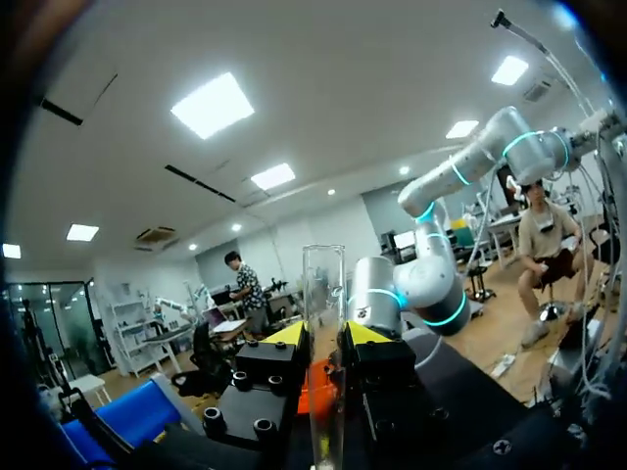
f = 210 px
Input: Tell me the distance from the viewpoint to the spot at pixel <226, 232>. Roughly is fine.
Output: 15 feet
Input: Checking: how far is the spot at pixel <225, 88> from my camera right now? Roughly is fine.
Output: 4 feet
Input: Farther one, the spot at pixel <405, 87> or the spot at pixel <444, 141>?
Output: the spot at pixel <444, 141>
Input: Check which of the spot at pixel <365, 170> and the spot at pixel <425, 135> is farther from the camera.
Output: the spot at pixel <365, 170>
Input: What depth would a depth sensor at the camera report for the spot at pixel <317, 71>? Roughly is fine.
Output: 4 feet
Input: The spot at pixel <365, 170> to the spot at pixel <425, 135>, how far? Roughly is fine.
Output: 5 feet
